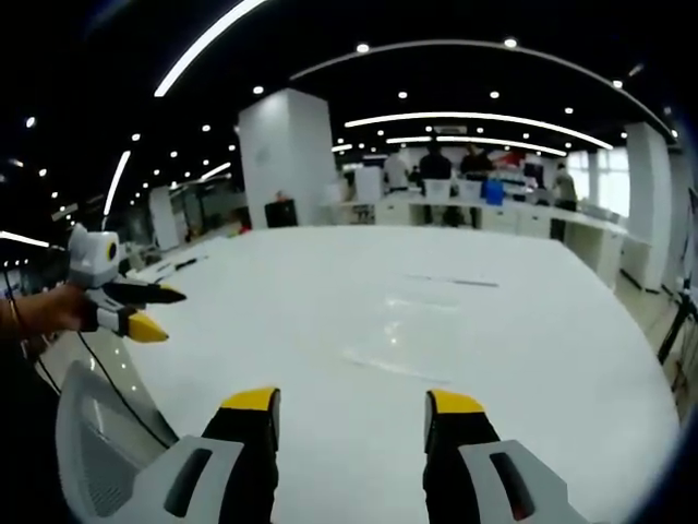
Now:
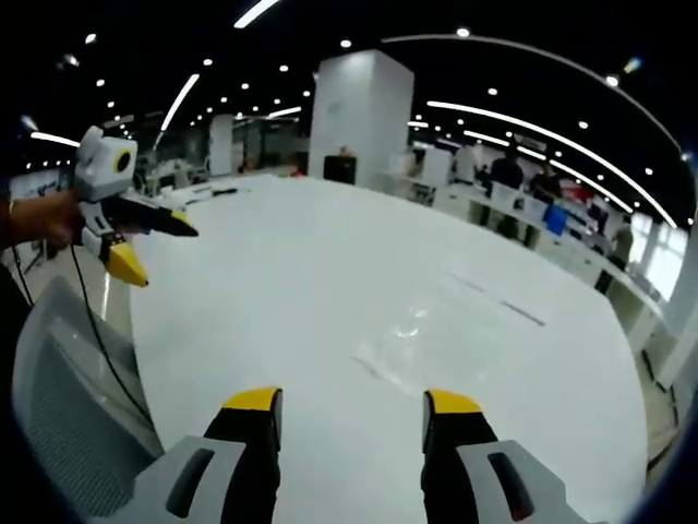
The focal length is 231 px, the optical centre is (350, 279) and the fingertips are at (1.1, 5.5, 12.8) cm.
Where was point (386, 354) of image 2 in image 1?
[370, 351]
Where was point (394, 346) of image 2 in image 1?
[374, 343]
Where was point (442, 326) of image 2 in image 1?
[411, 318]
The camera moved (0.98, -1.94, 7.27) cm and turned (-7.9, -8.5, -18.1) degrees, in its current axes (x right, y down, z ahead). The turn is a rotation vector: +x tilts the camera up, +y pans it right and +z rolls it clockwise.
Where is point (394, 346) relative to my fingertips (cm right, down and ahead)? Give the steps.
Same point in image 1: (374, 343)
Lens distortion: small
With the camera's turn undone = (374, 343) rotated by (7.9, 8.5, 18.1) degrees = (391, 321)
Disparity in y = 321 - 346 = -25 px
Pixels from centre = 321 - 279 = 42 px
Depth = (focal length · move down - pixels from centre · move ahead) / disparity = (231 · (-1.94) - 42 · 7.27) / (-25) = (-448.14 - 305.34) / (-25) = -753.48 / (-25) = 30.1 cm
Right of the camera ≈ 5.9 cm
Down from the camera ≈ 9.1 cm
Offset = (right, down, depth) - fingertips = (5.9, 9.1, 30.1) - (1.1, 5.5, 12.8) = (4.8, 3.6, 17.3) cm
If I closed now, would that point be between the fingertips? no
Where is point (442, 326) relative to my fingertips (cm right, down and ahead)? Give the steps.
Same point in image 1: (411, 318)
Lens distortion: too large to triangulate
Depth by eye ≈ 33.8 cm
Right of the camera ≈ 14.4 cm
Down from the camera ≈ 7.5 cm
Offset = (right, down, depth) - fingertips = (14.4, 7.5, 33.8) - (1.1, 5.5, 12.8) = (13.3, 2.0, 21.0) cm
If I closed now, would that point be between the fingertips? no
